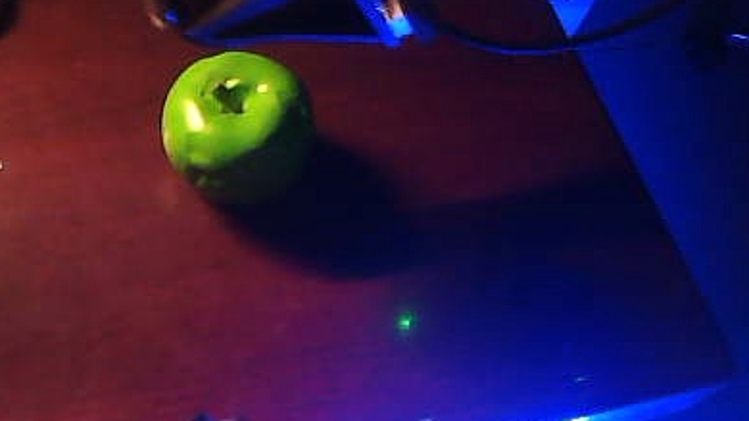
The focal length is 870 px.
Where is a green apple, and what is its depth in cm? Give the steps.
Location: (237, 110)
Opposite edges: (162, 127), (312, 127)
Span in the image = 312 - 162 = 150 px
Actual span ≈ 7.8 cm
Depth = focal length × actual span / span in the image = 870 × 7.8 / 150 = 45.2 cm
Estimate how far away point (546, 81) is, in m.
0.576
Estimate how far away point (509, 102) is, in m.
0.562
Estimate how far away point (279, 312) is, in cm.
46.0
